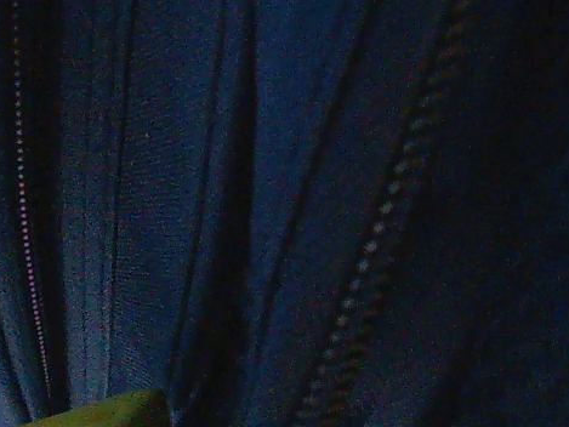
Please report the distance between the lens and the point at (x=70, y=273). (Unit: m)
Roughly 0.132 meters.
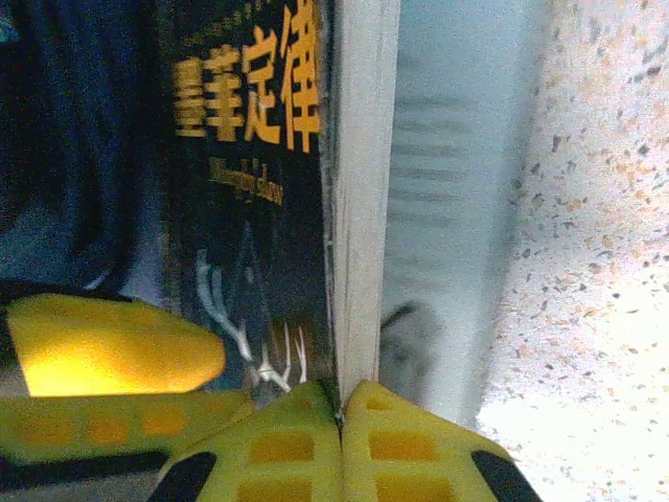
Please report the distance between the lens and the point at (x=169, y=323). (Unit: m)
Roughly 0.137 meters.
